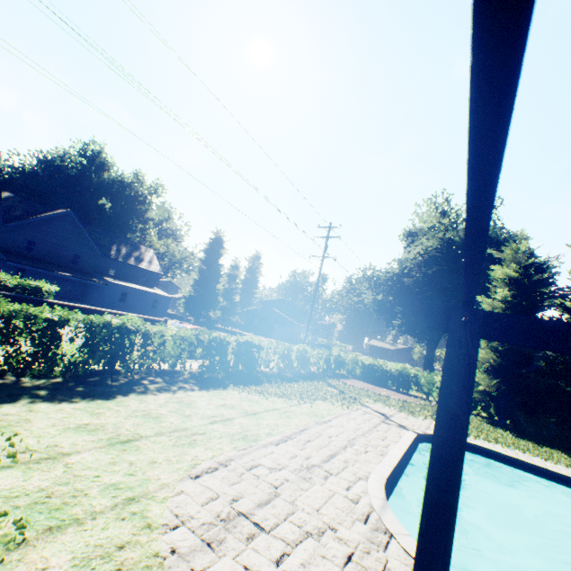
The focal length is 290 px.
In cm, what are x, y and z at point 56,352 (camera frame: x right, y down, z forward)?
(-589, 174, 738)

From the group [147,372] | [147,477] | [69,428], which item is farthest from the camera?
[147,372]

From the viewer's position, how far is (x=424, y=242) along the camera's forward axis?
30941 mm

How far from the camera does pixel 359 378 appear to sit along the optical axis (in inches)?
990

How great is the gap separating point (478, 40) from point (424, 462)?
13951mm

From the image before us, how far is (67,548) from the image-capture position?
2.95m

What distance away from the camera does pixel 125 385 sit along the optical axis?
8.47 m

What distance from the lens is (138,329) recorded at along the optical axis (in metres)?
9.27

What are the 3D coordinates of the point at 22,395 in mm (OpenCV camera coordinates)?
(-5697, 2379, 6208)

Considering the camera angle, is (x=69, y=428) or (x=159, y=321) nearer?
(x=69, y=428)

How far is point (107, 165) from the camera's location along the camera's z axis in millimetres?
52915

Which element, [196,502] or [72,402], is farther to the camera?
[72,402]

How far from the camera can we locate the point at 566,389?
16.7 m

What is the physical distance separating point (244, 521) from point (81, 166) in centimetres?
6952

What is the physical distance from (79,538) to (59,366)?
5893 mm

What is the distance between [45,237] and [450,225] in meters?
49.2

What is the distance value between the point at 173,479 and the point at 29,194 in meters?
58.5

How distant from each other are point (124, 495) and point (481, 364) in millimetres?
21474

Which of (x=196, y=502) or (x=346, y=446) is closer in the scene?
(x=196, y=502)

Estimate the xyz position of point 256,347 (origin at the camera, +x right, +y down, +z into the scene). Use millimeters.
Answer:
(-1446, 3135, 14459)

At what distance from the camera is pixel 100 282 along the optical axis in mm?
37090

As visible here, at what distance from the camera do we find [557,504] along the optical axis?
9.86m

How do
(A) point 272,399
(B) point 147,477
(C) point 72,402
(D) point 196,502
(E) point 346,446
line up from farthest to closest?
1. (A) point 272,399
2. (E) point 346,446
3. (C) point 72,402
4. (B) point 147,477
5. (D) point 196,502
